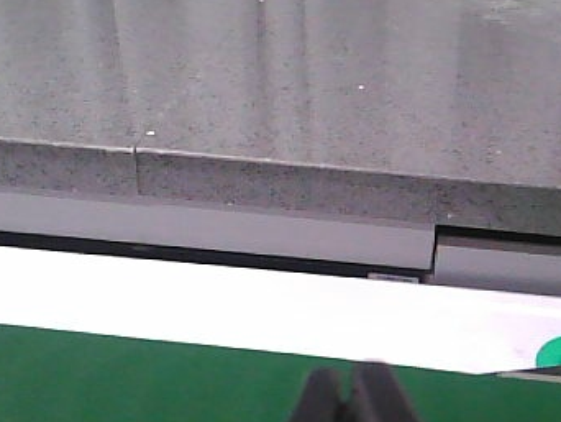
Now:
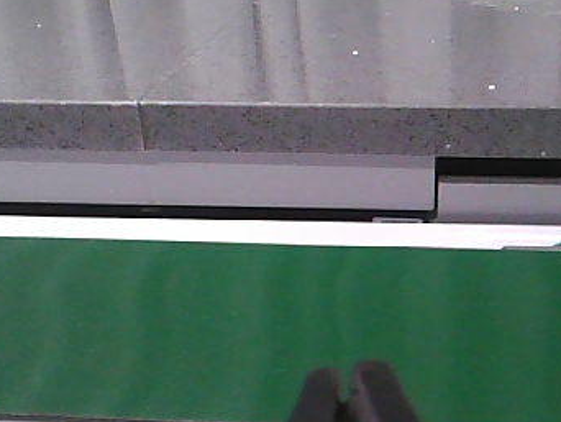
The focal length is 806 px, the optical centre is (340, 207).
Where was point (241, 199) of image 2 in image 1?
[236, 246]
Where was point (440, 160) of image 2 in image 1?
[440, 227]
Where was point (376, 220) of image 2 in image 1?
[371, 277]
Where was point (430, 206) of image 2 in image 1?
[427, 266]
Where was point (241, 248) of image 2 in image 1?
[234, 355]
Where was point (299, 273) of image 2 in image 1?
[291, 396]
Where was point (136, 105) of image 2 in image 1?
[133, 153]
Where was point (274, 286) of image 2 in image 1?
[265, 414]
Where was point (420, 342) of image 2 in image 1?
out of view
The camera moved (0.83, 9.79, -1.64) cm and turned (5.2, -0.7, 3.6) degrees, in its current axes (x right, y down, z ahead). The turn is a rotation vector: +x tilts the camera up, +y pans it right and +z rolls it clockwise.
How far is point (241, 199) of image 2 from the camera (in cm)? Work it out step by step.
Match in image 1: (236, 246)
Lens distortion: small
With the camera's turn undone = (236, 246) rotated by (-5.2, 0.7, -3.6) degrees = (250, 326)
Shift in y = 326 - 199 = 127 px
Pixels from centre = 326 - 207 = 119 px
Depth = (focal length * move down - pixels from centre * move ahead) / shift = (806 * 9.79 - 119 * (-1.64)) / 127 = (7890.74 - (-195.16)) / 127 = 8085.9 / 127 = 63.7 cm
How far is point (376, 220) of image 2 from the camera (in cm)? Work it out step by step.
Match in image 1: (371, 277)
Lens distortion: small
With the camera's turn undone = (371, 277) rotated by (-5.2, 0.7, -3.6) degrees = (388, 349)
Shift in y = 349 - 220 = 129 px
Pixels from centre = 349 - 207 = 142 px
Depth = (focal length * move down - pixels from centre * move ahead) / shift = (806 * 9.79 - 142 * (-1.64)) / 129 = (7890.74 - (-232.88)) / 129 = 8123.62 / 129 = 63.0 cm
